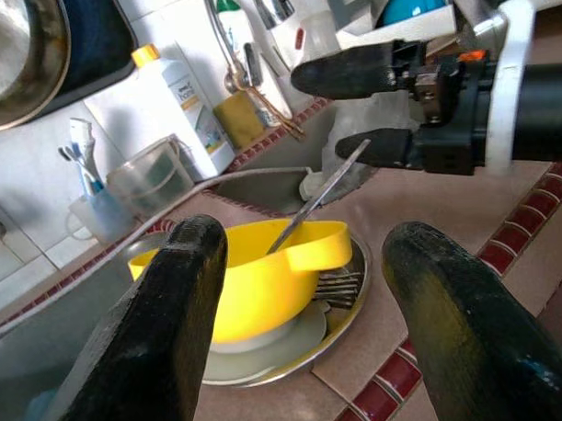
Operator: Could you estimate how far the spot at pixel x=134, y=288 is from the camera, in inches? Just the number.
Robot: 2.7
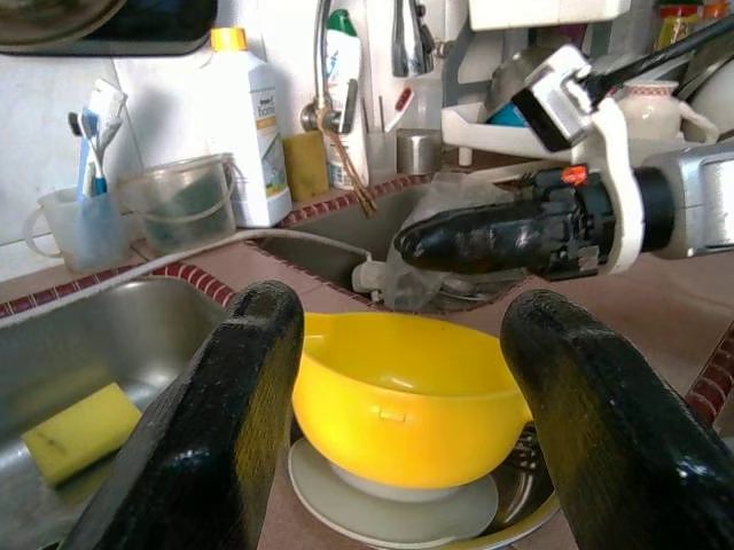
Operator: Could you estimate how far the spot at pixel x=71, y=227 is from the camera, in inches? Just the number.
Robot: 18.4
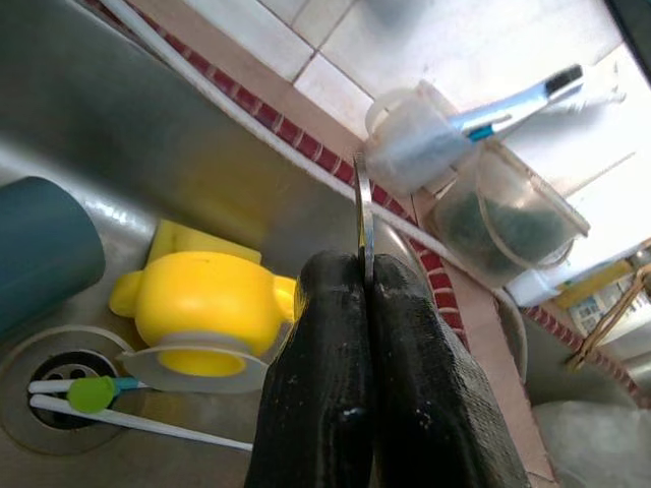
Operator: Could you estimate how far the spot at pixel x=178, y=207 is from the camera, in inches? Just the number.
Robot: 13.3
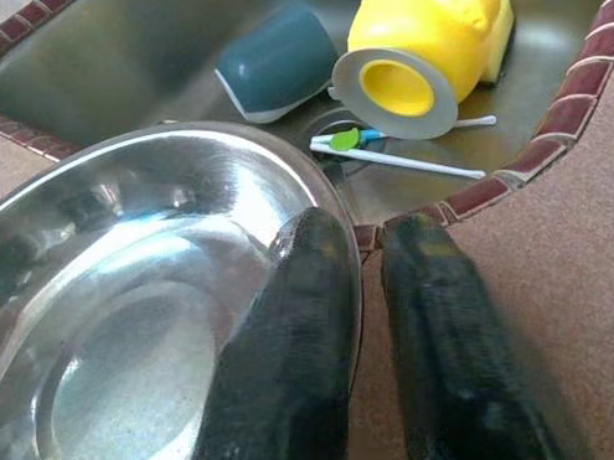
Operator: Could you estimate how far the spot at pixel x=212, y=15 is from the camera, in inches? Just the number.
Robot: 19.2
